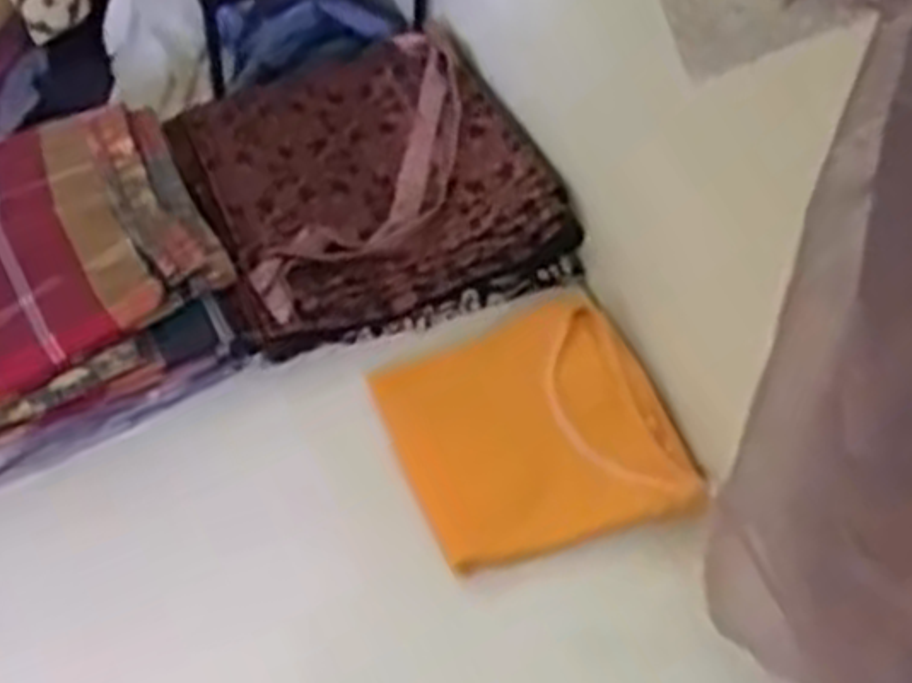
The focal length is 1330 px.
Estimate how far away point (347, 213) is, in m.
0.964
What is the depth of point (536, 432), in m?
0.846
